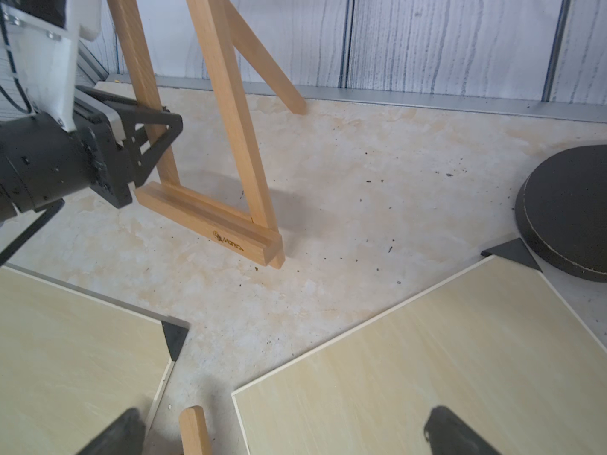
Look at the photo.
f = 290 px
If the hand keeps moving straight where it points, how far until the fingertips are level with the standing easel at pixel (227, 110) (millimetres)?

171 millimeters

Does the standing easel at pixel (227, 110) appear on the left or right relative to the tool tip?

Left

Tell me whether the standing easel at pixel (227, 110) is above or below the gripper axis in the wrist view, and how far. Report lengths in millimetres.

78 millimeters up

